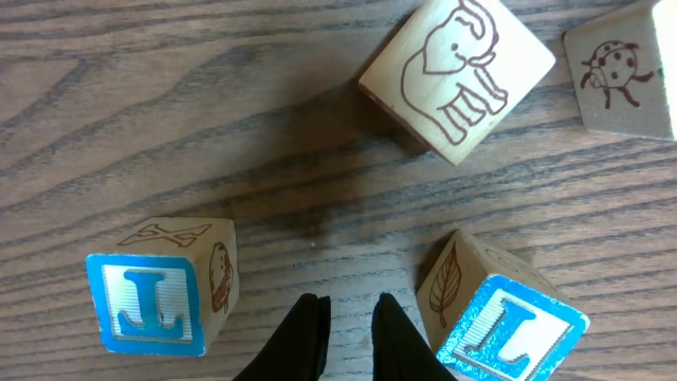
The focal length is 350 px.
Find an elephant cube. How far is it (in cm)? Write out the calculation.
Pixel: (463, 61)
Endpoints: (407, 22), (504, 115)
Size in the image = sqrt((504 - 407)^2 + (115 - 22)^2) = 134 px
Actual size: about 2.9 cm
Distance = focal length * actual size / size in the image = 350 * 2.9 / 134 = 7.6 cm
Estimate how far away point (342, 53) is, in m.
0.102
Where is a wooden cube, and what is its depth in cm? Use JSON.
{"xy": [163, 276], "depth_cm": 8.8}
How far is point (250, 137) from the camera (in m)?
0.110
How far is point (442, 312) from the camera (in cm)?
9.8
